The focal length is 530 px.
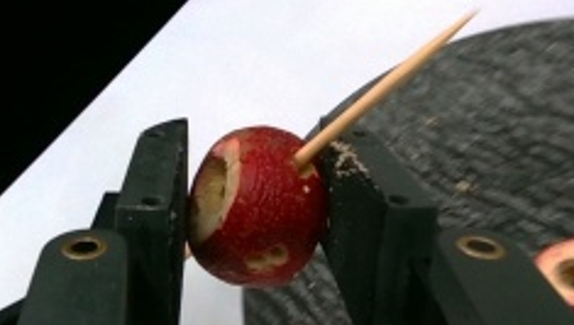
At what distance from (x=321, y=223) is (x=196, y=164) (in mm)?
265

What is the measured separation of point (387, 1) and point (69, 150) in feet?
0.963

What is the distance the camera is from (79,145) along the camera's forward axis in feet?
1.480

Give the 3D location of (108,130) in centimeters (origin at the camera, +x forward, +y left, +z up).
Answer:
(44.2, 15.4, 2.7)

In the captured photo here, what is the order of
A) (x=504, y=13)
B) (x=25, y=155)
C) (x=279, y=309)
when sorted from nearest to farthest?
(x=279, y=309) < (x=504, y=13) < (x=25, y=155)

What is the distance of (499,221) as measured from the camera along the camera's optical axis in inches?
8.38

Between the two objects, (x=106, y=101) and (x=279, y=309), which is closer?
(x=279, y=309)

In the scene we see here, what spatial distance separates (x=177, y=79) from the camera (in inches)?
17.40

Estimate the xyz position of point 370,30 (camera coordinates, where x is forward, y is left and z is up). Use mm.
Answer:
(350, -52, 86)

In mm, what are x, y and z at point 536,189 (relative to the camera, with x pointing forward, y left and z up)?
(213, -92, -10)

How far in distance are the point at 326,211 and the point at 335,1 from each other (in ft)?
1.064

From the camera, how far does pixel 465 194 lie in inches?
8.94

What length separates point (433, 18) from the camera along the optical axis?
0.324m

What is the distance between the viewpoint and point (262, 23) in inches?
16.87

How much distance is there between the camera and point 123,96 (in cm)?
47.0

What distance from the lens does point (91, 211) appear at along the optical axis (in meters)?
0.380

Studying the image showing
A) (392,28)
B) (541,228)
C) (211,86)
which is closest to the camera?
(541,228)

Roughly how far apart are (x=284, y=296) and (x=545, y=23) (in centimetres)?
16.5

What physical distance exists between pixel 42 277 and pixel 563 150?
207 mm

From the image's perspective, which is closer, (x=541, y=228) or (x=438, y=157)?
(x=541, y=228)

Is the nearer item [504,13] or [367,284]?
[367,284]

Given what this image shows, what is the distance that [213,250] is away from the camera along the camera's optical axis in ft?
0.294

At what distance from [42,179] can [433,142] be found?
34.4cm
